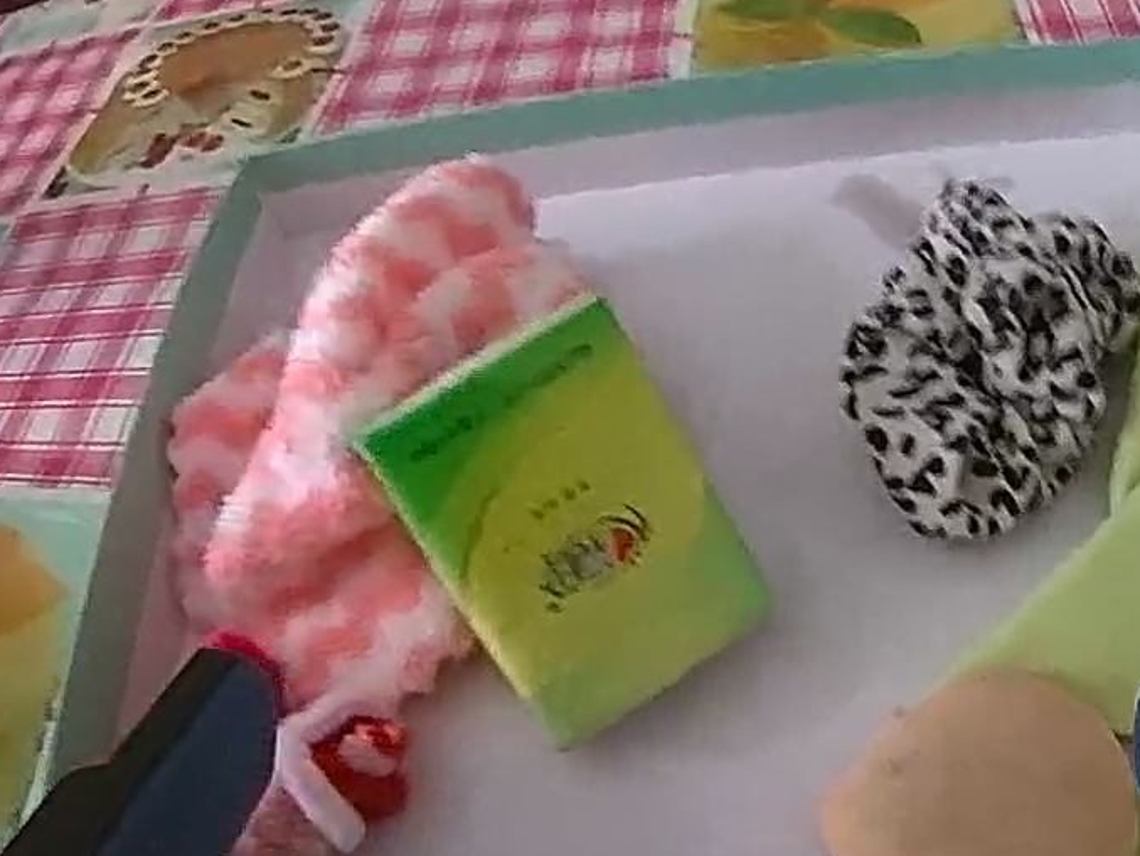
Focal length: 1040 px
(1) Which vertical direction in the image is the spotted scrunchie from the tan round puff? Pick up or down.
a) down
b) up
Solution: b) up
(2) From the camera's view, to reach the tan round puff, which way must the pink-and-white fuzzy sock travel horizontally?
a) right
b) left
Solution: a) right
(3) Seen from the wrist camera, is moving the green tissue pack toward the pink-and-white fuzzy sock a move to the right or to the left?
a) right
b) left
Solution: b) left
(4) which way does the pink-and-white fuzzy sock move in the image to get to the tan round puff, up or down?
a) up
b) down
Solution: b) down
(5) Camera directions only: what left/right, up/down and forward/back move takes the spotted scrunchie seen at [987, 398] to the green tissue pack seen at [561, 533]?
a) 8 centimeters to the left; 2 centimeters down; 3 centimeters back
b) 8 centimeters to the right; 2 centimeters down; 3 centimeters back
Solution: a) 8 centimeters to the left; 2 centimeters down; 3 centimeters back
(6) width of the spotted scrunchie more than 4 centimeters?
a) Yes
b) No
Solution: a) Yes
